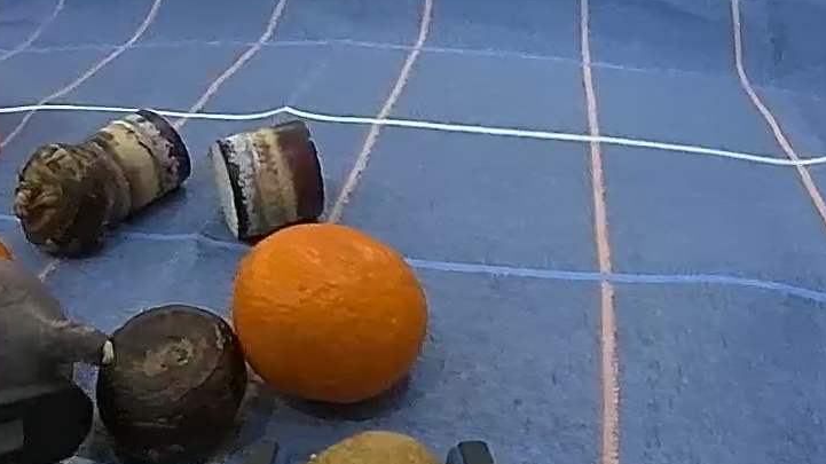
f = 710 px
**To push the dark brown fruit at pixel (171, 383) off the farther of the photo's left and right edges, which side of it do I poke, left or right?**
left

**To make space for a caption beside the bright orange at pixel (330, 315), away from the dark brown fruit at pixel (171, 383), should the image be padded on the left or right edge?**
right

